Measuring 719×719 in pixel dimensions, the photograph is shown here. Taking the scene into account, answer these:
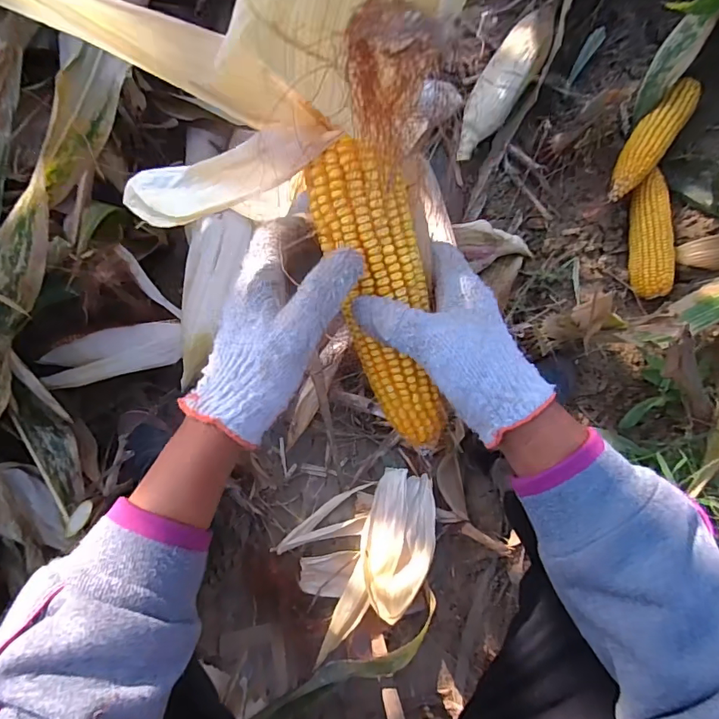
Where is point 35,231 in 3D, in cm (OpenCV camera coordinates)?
(-34.9, -13.8, 50.0)

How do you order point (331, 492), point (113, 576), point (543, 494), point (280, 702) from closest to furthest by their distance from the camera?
point (113, 576)
point (543, 494)
point (280, 702)
point (331, 492)

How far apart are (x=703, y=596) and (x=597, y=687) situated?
12.1 cm

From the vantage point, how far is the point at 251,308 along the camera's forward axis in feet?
0.87

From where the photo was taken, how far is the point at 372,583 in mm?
657

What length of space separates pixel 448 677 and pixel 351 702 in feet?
0.53

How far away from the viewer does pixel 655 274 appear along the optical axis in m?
0.73

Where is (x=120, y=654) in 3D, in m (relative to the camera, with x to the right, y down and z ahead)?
(-0.119, 0.146, 0.229)

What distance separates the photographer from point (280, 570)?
0.68 meters

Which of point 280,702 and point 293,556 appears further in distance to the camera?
point 293,556

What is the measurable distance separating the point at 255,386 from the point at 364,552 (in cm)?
49.3

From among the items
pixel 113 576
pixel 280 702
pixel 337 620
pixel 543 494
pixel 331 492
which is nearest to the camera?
pixel 113 576

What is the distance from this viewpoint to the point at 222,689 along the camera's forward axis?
573 mm

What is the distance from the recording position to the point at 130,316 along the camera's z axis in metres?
0.68

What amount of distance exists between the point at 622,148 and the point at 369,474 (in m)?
0.64

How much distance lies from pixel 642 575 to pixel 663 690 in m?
0.06

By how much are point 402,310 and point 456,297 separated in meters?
0.04

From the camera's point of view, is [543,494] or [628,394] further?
[628,394]

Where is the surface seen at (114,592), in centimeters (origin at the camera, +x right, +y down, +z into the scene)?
(-12.3, 11.7, 23.2)

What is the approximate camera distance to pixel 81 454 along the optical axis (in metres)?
0.61

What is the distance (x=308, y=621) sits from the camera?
66.9 cm

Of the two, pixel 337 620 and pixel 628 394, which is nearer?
pixel 337 620

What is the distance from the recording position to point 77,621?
22.2cm
